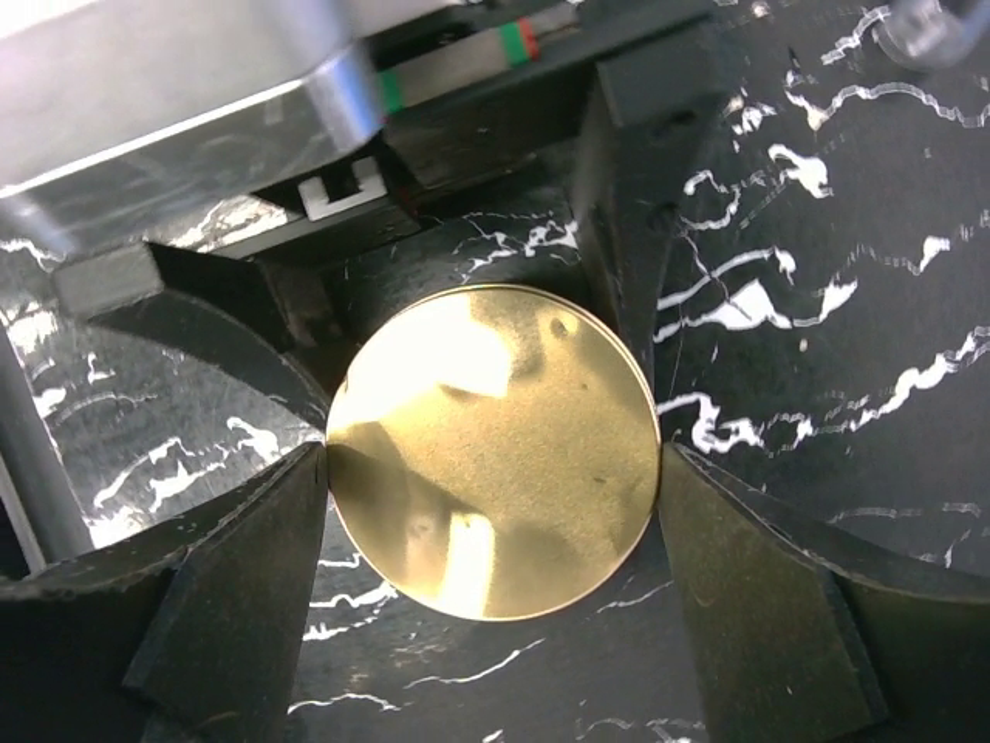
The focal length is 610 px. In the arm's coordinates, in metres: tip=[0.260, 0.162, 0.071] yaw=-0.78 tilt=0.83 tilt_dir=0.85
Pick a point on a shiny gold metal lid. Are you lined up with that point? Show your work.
Shiny gold metal lid: at (492, 434)
Spot straight below the gripper: (493, 457)
Gap right in the picture ≈ -0.001 m
Gap up in the picture ≈ 0.006 m
Picture right, in the arm's axes = (cos(yaw), sin(yaw)) = (cos(-0.78), sin(-0.78)) = (0.711, -0.703)
Picture up, in the arm's axes = (-sin(yaw), cos(yaw)) = (0.703, 0.711)
Move = gap right * picture right + gap up * picture up = -0.001 * (0.711, -0.703) + 0.006 * (0.703, 0.711) = (0.004, 0.005) m
Goal = tip + move = (0.260, 0.162) + (0.004, 0.005) = (0.264, 0.167) m
Distance to move = sqrt(0.004^2 + 0.005^2) = 0.006 m
Lined up (within 0.02 m)? 0.006 < 0.02, so yes
